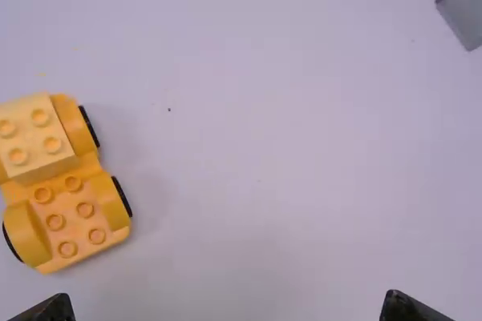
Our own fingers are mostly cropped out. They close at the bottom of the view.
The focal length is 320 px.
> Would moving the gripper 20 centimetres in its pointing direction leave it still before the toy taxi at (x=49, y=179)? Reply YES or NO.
NO
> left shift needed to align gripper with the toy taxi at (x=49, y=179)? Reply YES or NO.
YES
